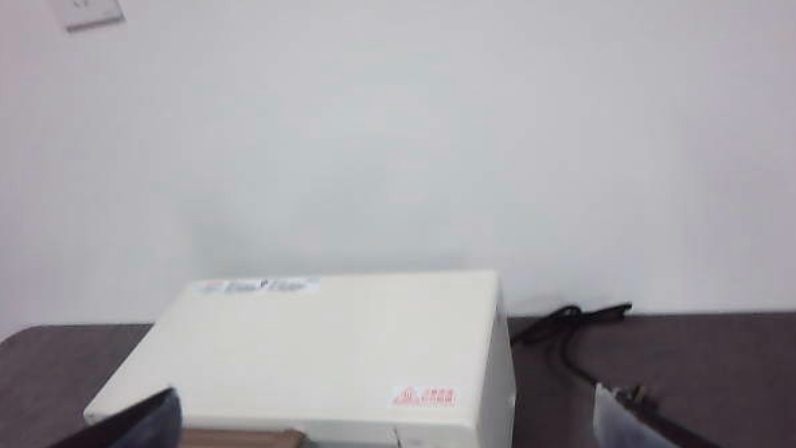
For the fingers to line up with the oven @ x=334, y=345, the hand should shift 0.057 m left.
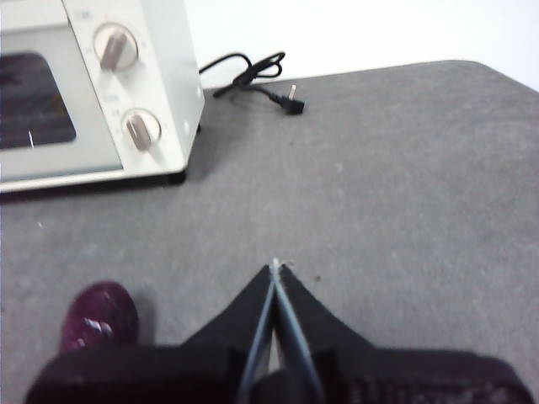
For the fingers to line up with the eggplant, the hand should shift 0.109 m left.
